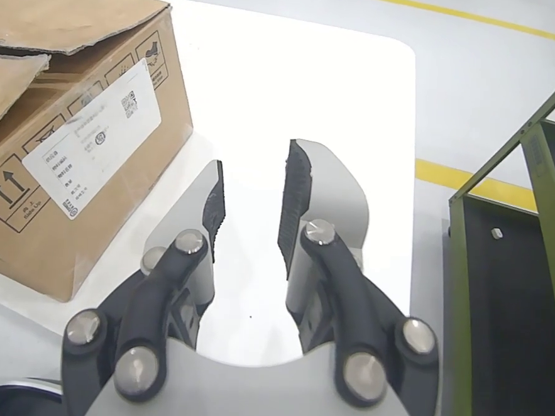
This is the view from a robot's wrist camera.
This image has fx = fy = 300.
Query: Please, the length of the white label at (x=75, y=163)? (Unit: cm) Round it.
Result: I'd guess 13 cm.
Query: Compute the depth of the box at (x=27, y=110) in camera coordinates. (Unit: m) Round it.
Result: Close to 0.19 m.
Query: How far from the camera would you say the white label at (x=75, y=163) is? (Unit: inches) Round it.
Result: 9 in or so.
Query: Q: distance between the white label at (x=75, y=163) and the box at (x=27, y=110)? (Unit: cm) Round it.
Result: Around 5 cm, point to point.
